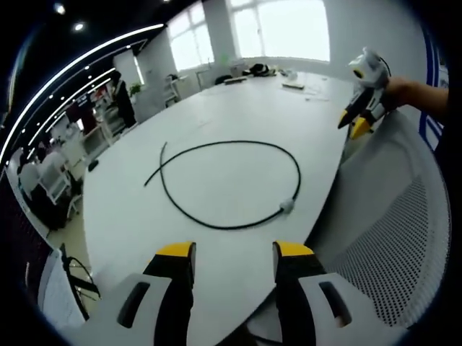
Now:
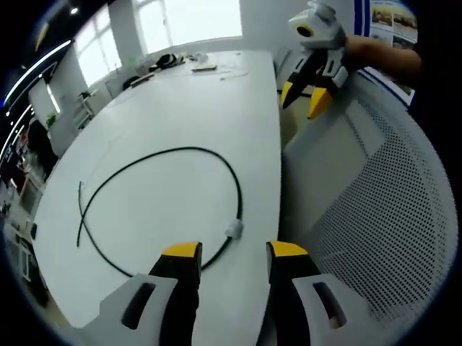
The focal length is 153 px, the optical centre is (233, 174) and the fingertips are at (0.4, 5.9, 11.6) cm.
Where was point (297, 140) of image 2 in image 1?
[351, 160]
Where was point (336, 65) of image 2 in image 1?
[375, 102]
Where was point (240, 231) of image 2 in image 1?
[291, 208]
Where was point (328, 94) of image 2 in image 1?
[367, 124]
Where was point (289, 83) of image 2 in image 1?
[344, 112]
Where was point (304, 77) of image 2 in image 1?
[356, 108]
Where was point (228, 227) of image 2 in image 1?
[283, 201]
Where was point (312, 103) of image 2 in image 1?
[354, 128]
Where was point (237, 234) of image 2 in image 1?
[288, 209]
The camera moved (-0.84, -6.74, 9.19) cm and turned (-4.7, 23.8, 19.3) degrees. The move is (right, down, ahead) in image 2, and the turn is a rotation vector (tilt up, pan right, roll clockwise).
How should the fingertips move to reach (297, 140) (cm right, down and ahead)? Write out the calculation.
Match in image 1: (351, 160)
Lens distortion: too large to triangulate
Estimated depth ≈ 29.4 cm
Right of the camera ≈ 13.3 cm
Down from the camera ≈ -7.1 cm
From the fingertips = (right, down, depth) − fingertips = (13.3, -7.1, 29.4) − (0.4, 5.9, 11.6) = (12.9, -13.0, 17.8) cm
Between the fingers? no
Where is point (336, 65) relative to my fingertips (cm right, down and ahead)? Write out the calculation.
Match in image 1: (375, 102)
Lens distortion: too large to triangulate
Estimated depth ≈ 13.5 cm
Right of the camera ≈ 14.3 cm
Down from the camera ≈ -15.1 cm
From the fingertips = (right, down, depth) − fingertips = (14.3, -15.1, 13.5) − (0.4, 5.9, 11.6) = (13.9, -21.0, 1.9) cm
Between the fingers? no
